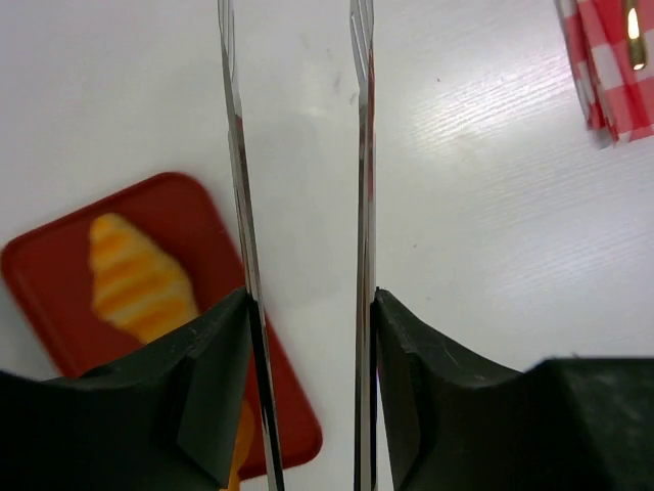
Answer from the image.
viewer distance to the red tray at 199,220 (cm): 34.0
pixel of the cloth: 613,72
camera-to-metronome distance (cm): Not found
